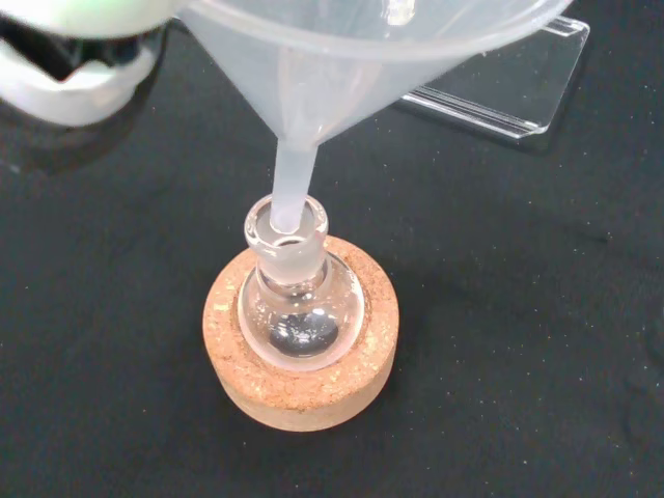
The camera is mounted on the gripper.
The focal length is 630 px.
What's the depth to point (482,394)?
26.6 cm
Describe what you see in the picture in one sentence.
A translucent plastic funnel has its stem in the neck of a small round glass flask, which sits in a cork ring on a black surface, with a clear plastic item behind and a blurry white object at the upper left.
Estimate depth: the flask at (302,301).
23.0 cm
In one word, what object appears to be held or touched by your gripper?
Funnel
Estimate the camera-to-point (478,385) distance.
26.9 cm
